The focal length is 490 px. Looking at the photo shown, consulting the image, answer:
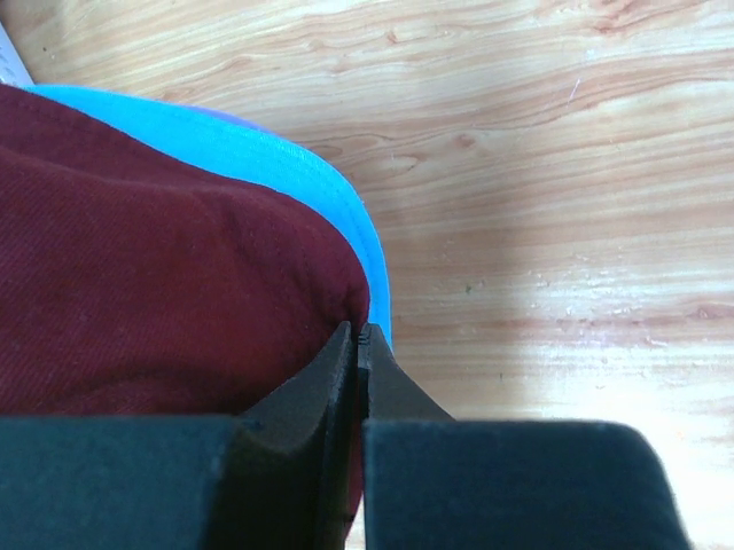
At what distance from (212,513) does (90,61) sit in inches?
18.07

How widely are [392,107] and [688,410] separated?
0.789 ft

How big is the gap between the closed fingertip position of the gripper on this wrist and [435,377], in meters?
0.161

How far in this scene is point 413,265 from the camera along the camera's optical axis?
11.94 inches

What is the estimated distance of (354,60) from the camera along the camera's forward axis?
31.8 cm

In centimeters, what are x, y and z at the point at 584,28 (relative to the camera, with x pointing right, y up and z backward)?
(12.3, 13.9, -27.1)

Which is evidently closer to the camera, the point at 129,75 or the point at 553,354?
the point at 553,354

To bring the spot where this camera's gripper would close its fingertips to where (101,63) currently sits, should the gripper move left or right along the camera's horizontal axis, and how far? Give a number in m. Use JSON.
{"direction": "left", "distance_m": 0.208}

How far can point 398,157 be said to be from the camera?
12.09 inches

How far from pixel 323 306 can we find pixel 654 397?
200mm

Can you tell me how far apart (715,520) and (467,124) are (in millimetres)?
252

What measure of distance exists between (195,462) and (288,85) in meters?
0.336

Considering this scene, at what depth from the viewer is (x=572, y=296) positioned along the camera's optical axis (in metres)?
0.272

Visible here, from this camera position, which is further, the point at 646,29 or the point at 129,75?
the point at 129,75

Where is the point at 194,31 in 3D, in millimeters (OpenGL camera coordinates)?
(-126, 179, -361)

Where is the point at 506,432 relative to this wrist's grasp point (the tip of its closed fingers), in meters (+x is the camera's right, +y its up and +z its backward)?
(0.011, 0.008, 0.116)

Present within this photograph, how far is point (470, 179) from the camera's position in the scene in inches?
11.48

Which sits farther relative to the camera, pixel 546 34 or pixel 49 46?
pixel 49 46

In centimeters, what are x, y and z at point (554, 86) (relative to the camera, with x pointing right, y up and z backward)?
(10.7, 10.8, -27.6)

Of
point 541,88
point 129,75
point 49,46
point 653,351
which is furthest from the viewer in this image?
point 49,46

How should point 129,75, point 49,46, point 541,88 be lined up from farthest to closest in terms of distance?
point 49,46
point 129,75
point 541,88

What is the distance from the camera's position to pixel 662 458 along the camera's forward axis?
10.07 inches

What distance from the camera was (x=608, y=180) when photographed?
26.6 centimetres

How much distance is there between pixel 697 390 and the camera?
25.0 cm

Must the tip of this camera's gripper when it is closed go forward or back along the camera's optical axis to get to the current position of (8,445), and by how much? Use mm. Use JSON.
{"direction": "back", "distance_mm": 116}

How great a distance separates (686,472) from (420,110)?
25.1cm

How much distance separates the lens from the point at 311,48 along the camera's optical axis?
329mm
